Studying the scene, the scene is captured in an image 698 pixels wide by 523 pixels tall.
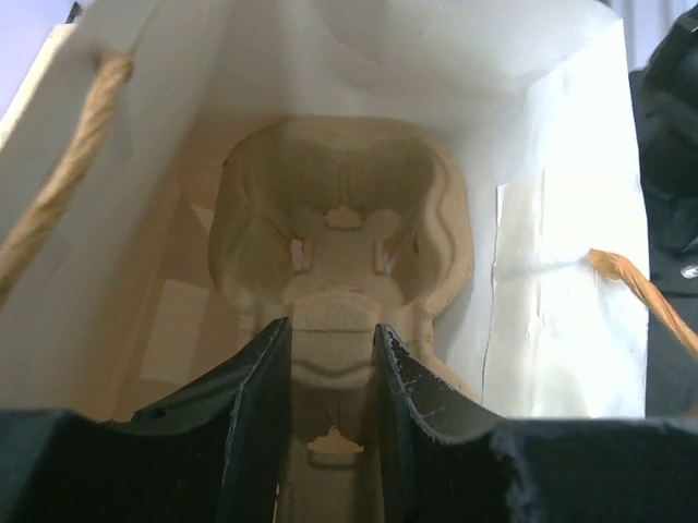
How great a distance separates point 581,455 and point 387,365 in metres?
0.078

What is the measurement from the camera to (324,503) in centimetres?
12.7

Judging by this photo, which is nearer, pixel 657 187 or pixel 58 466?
pixel 58 466

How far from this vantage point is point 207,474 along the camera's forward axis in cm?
6.5

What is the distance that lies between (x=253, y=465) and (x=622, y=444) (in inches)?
3.19

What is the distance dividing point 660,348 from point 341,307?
0.863ft

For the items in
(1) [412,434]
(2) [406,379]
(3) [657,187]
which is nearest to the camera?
(1) [412,434]

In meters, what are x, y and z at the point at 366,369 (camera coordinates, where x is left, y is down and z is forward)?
(-0.003, 0.033, 0.134)

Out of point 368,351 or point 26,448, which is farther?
point 368,351

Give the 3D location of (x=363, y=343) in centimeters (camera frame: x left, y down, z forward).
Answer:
(-0.2, 2.5, 13.7)

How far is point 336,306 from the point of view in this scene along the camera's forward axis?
0.140 meters

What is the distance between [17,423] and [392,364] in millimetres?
81

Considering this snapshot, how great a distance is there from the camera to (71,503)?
39 mm

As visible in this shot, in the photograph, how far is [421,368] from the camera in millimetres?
102

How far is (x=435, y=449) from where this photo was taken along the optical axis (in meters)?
0.052

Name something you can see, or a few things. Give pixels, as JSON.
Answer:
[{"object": "pulp cup carrier", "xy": [345, 240]}]

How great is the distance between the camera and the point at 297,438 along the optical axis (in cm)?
13.2

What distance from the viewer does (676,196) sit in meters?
0.312
